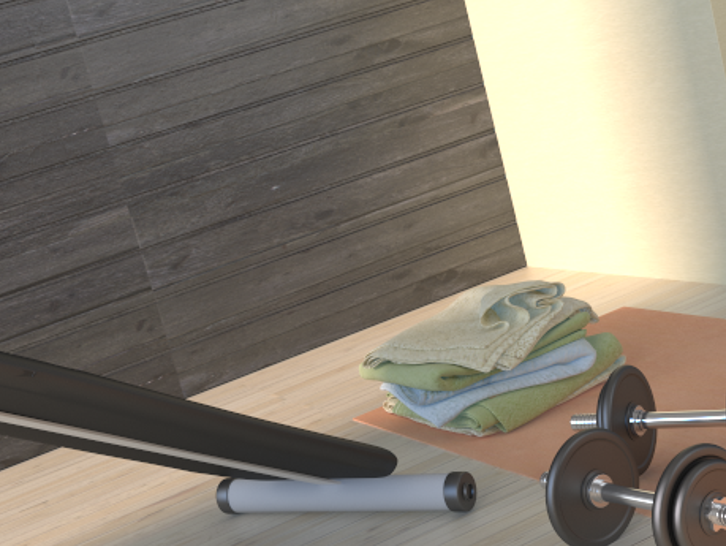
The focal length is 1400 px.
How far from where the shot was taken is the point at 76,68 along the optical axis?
322 centimetres

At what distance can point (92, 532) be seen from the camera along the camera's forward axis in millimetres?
2614

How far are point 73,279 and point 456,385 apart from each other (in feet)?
3.56

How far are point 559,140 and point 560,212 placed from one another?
201 millimetres

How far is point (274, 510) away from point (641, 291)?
1223 mm

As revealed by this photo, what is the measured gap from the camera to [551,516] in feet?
6.44

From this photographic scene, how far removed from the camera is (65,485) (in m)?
2.95

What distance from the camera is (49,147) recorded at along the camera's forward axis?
126 inches

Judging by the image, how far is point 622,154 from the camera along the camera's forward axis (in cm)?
335

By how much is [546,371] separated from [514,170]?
1.21m

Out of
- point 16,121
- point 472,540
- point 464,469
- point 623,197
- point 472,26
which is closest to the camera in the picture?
point 472,540

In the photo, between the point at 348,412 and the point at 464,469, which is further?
the point at 348,412

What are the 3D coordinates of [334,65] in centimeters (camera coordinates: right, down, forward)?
(-7, -52, 353)

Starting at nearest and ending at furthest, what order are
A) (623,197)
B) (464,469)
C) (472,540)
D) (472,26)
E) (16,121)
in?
(472,540)
(464,469)
(16,121)
(623,197)
(472,26)

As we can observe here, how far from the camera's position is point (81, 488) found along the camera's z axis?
290 centimetres

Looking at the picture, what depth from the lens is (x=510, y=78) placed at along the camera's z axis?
11.9 feet

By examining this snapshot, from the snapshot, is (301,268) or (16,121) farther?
(301,268)

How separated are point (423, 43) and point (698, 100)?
0.83 m

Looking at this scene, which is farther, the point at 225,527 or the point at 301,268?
the point at 301,268

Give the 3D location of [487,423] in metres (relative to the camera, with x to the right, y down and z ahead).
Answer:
(0.22, 0.27, 2.56)

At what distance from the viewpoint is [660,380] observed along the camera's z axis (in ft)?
8.71

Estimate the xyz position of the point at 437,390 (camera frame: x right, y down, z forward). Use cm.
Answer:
(14, 22, 259)

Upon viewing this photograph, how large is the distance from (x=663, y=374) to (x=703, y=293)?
0.53 metres
